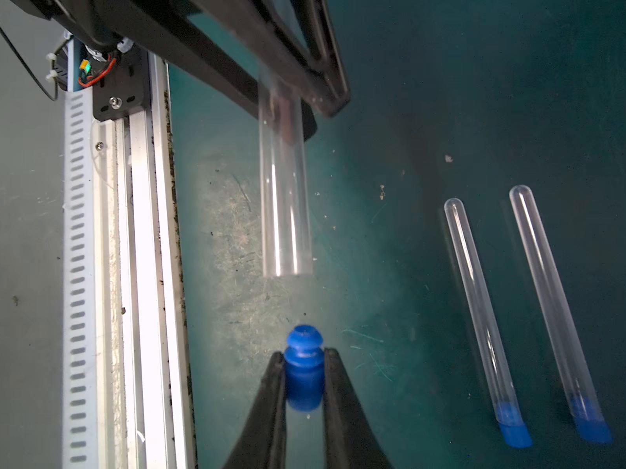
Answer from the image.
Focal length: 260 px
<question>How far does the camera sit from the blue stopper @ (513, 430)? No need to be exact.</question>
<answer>20 centimeters</answer>
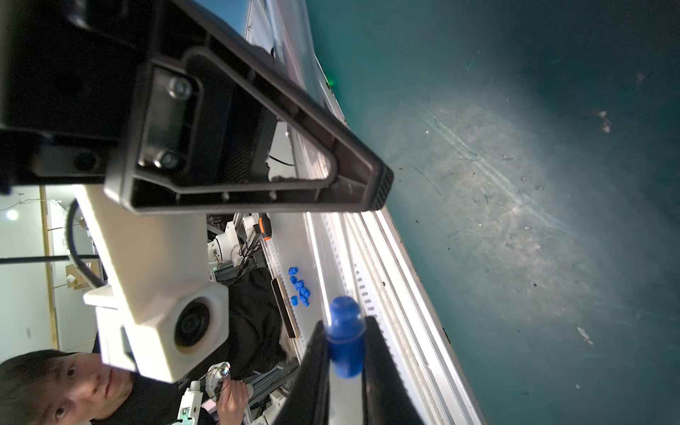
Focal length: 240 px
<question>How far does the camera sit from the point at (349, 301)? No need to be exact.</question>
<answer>8 centimeters</answer>
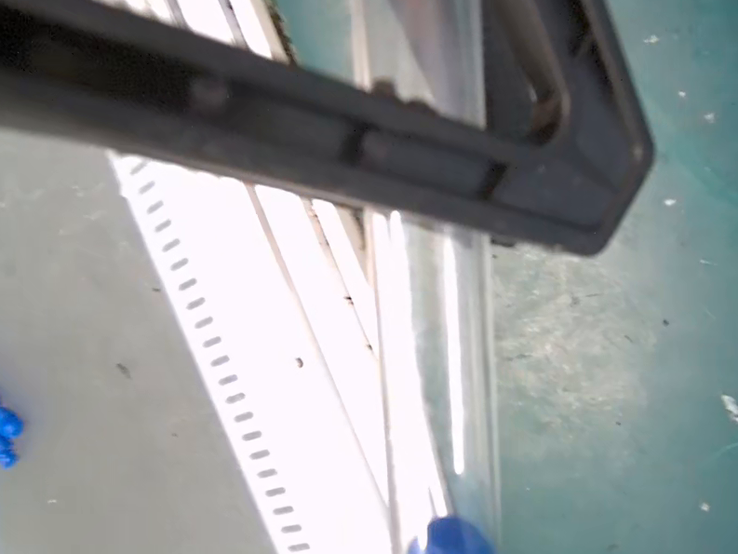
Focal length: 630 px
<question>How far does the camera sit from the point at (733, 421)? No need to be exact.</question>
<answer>23 centimeters</answer>
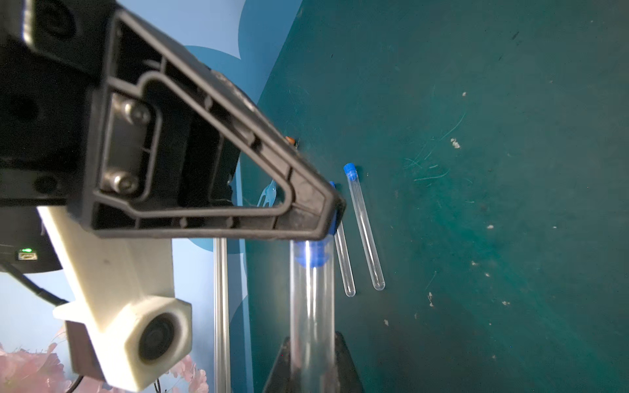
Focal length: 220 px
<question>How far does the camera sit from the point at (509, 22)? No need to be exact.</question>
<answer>18 centimeters</answer>
